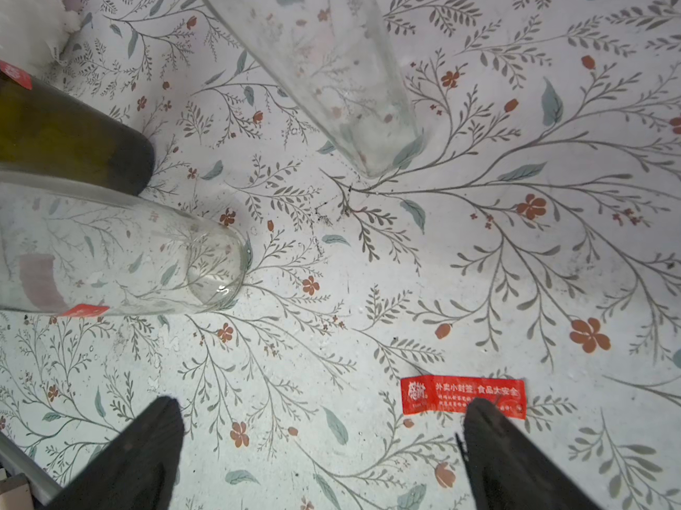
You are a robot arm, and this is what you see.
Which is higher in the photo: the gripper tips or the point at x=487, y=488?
the gripper tips
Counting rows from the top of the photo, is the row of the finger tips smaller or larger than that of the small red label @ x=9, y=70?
larger
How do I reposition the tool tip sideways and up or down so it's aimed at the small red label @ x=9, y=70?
left 0.247 metres and up 0.062 metres
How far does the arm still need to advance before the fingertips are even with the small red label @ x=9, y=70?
about 0.230 metres
